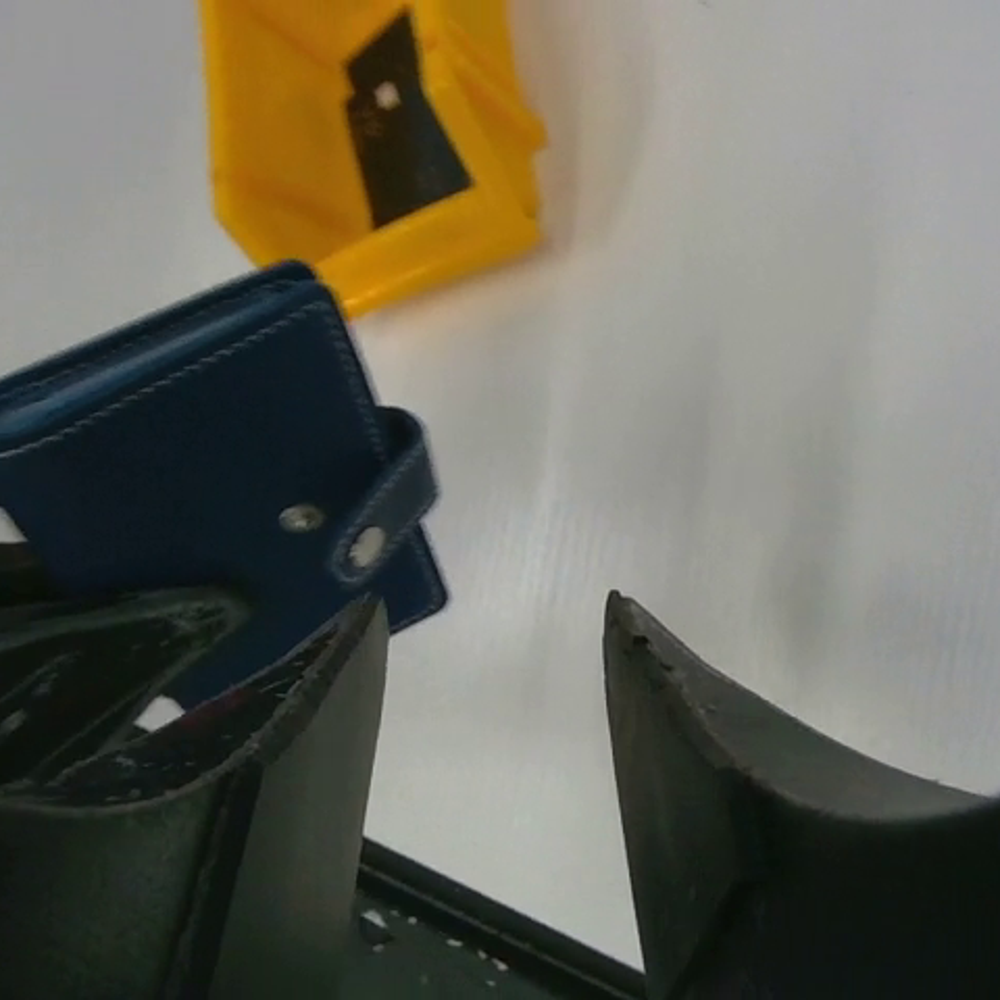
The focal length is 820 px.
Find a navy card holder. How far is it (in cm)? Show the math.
Position in the image: (211, 442)
Endpoints: (48, 568), (410, 415)
Size in the image = sqrt((410 - 48)^2 + (568 - 415)^2) = 393 px
Actual size: about 8.1 cm
Distance from the camera = focal length * actual size / size in the image = 820 * 8.1 / 393 = 16.9 cm
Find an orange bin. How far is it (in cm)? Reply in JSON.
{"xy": [378, 136], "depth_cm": 38.4}
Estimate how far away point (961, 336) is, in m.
0.257
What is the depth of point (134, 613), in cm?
17.2
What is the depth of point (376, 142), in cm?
38.5
